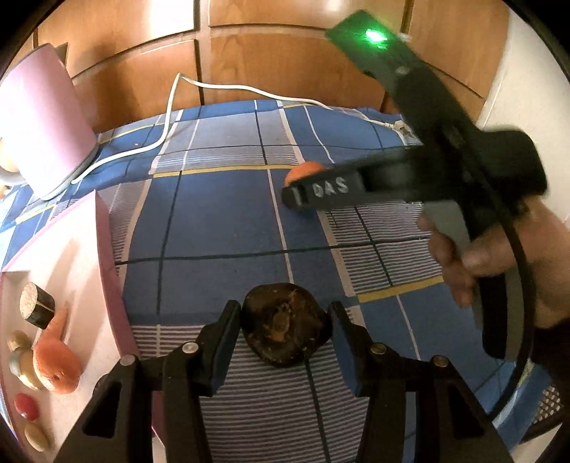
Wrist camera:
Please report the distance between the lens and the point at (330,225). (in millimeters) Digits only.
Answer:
186
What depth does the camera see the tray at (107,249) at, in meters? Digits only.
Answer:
0.132
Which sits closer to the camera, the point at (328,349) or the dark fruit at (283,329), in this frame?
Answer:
dark fruit at (283,329)
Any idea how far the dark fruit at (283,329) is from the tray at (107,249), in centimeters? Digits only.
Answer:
14.7
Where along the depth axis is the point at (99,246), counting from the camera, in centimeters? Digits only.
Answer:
11.6
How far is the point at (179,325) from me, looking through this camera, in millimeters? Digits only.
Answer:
124
